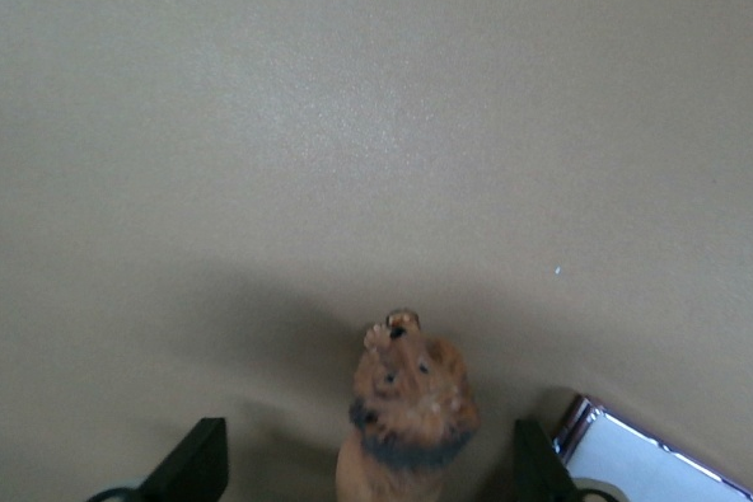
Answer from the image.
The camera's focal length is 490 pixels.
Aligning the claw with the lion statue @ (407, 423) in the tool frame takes 0.5 inches right and 0.9 inches up.
